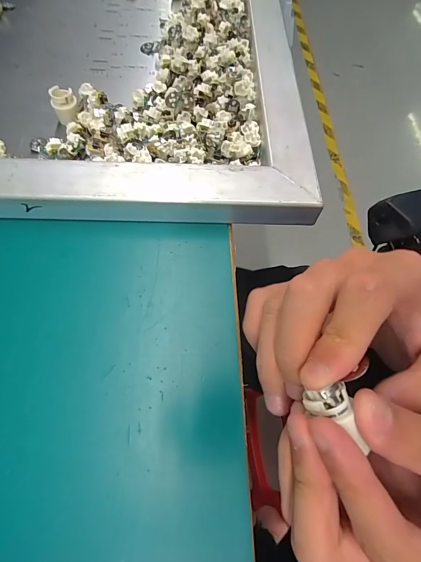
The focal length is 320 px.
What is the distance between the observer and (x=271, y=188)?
23.6 cm

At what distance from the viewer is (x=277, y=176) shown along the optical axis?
0.794ft

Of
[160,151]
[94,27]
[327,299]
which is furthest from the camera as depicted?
[94,27]

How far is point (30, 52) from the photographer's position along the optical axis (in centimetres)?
33.2

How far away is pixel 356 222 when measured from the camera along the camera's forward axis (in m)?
1.18

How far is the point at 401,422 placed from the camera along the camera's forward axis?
120 mm

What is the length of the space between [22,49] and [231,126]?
0.24 metres

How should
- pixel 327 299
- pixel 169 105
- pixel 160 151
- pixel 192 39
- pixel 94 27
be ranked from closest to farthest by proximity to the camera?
pixel 327 299 → pixel 160 151 → pixel 169 105 → pixel 192 39 → pixel 94 27

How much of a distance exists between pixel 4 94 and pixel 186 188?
0.722ft

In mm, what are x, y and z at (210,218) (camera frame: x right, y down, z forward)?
(0, -48, 247)

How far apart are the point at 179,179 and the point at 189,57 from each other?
0.15 m

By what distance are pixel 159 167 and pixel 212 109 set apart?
9.4 cm

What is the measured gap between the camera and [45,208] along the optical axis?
23.4 centimetres

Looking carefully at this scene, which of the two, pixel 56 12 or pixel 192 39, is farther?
pixel 56 12

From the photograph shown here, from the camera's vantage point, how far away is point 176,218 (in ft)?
0.81

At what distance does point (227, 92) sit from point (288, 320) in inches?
10.04

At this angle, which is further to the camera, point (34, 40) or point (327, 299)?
point (34, 40)

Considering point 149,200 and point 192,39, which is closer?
point 149,200

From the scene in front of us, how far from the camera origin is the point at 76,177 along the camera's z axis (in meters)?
0.23

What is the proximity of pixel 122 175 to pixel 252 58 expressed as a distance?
0.21 meters

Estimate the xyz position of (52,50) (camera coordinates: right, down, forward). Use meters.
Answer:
(-0.166, -0.243, 0.337)

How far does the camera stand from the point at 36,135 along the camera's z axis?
0.923 feet

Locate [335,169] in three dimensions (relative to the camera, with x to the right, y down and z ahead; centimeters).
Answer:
(51.5, -46.2, 132.2)
